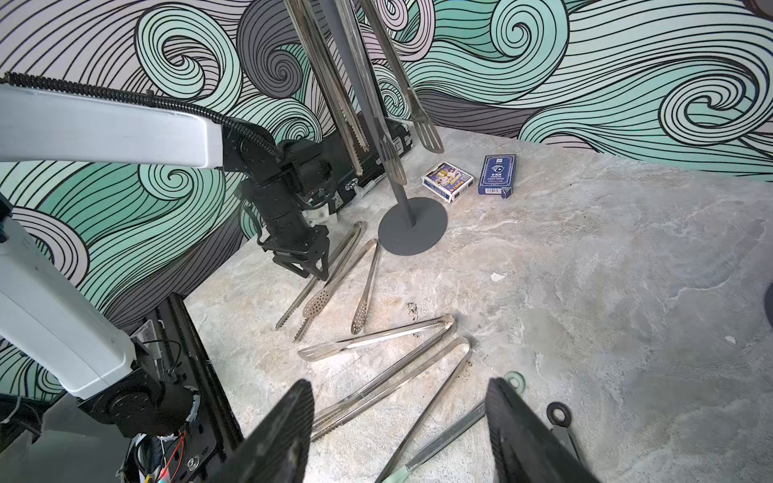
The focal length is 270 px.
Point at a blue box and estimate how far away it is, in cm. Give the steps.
Location: (497, 175)
Endpoints: (481, 172), (513, 177)
Size in the image = √((513 - 481)² + (177 - 172)²) = 32 px
Physical size ≈ 6.2 cm
Depth = focal length · physical size / size in the image = 270 · 6.2 / 32 = 52.3 cm
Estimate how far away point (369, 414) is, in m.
0.37
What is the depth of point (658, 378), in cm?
30.1
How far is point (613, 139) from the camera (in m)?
0.50
